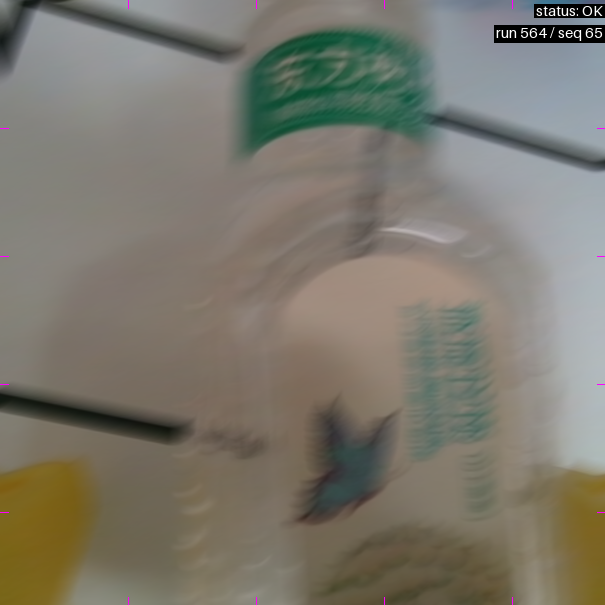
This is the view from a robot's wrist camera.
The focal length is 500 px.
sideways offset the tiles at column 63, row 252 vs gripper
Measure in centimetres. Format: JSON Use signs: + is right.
{"right_cm": -5.8}

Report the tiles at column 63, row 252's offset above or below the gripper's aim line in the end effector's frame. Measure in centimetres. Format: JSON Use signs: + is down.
{"down_cm": -3.1}

